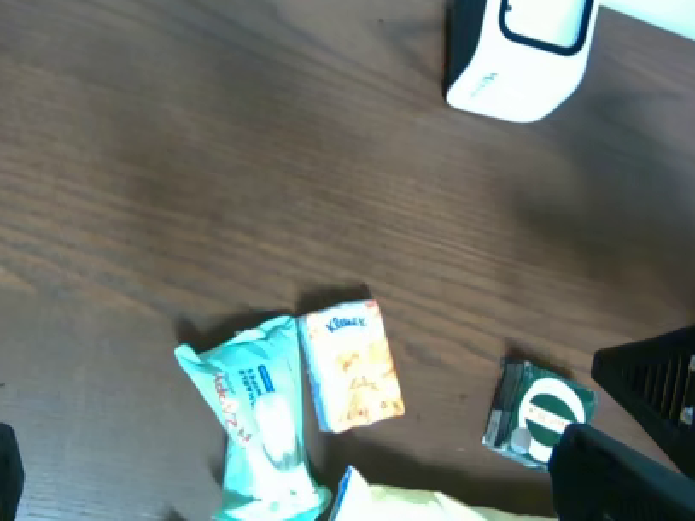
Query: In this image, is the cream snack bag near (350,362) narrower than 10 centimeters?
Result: yes
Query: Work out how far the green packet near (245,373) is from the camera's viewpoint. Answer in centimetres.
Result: roughly 32 centimeters
